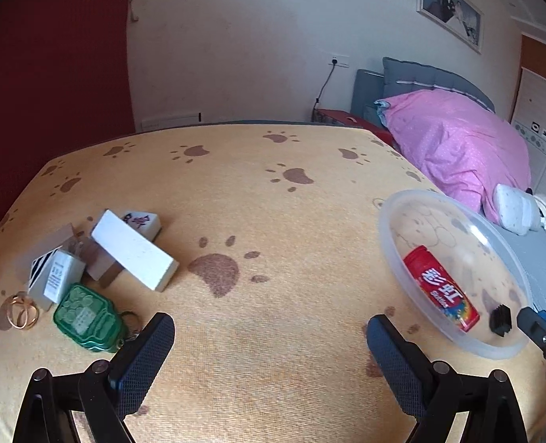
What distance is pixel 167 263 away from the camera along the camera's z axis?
168 millimetres

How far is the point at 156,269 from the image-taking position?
166 millimetres

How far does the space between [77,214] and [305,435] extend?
1.063 ft

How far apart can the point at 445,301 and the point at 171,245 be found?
0.24m

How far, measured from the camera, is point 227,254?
0.680ft

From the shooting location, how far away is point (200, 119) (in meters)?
1.48

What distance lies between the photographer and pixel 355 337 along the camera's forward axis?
156mm

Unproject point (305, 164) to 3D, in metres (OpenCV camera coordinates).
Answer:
(0.047, -0.083, 0.348)

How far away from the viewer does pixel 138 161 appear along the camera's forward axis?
13.09 inches

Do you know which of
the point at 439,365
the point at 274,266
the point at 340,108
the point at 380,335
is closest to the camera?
the point at 439,365

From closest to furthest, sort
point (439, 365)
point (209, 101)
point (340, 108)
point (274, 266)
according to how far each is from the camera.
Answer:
1. point (439, 365)
2. point (274, 266)
3. point (209, 101)
4. point (340, 108)

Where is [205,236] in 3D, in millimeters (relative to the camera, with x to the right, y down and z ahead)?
(-63, 13, 221)

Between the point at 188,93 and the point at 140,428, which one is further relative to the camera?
the point at 188,93

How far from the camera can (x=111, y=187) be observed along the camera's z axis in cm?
27.8

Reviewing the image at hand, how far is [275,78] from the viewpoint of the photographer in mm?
1422

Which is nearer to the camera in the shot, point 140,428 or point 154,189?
point 140,428

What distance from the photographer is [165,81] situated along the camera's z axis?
1.24 meters

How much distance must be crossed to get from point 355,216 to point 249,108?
1477mm

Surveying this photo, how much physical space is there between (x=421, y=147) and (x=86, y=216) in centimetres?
141.6

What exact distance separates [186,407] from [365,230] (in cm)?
23.0

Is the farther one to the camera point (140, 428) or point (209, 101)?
point (209, 101)

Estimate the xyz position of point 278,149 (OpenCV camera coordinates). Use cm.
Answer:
(0.9, -11.6, 38.0)

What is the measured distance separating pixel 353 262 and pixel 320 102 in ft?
5.46
